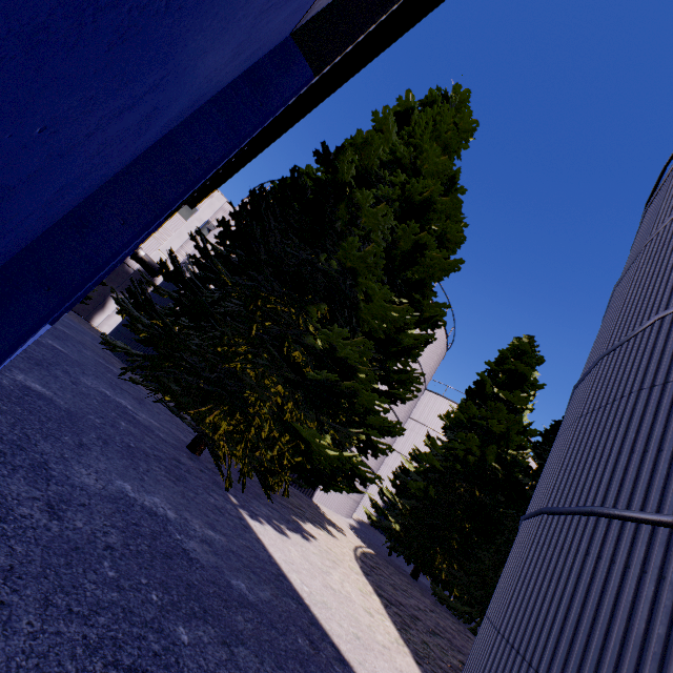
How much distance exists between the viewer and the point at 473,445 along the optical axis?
13680 mm

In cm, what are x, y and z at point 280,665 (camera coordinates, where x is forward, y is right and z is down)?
(264, -44, 258)

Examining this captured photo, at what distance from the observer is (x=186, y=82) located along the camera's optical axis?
2443mm

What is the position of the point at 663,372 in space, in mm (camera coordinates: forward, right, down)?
(4309, 4181, 465)

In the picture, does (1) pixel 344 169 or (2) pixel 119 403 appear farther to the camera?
(1) pixel 344 169

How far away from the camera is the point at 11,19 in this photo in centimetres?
86

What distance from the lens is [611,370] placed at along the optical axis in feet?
18.5

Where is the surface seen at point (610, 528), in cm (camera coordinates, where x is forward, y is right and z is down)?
(370, 301, 211)

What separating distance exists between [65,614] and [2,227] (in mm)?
2243

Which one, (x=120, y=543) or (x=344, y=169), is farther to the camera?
(x=344, y=169)

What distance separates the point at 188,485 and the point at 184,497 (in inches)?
26.7

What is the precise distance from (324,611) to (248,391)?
3.43 meters

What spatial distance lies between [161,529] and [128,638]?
5.12 feet

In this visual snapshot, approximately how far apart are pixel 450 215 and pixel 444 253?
2600mm

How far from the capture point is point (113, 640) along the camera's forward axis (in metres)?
1.86

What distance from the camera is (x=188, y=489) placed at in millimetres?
5078

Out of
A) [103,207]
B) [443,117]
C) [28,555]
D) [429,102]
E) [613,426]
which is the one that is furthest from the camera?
[429,102]

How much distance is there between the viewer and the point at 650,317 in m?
5.30

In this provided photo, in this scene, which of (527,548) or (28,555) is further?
(527,548)

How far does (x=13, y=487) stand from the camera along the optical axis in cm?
247

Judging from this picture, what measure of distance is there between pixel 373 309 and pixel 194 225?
26.6 meters

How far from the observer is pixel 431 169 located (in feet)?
29.4

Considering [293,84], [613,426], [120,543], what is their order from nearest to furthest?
[120,543] < [293,84] < [613,426]
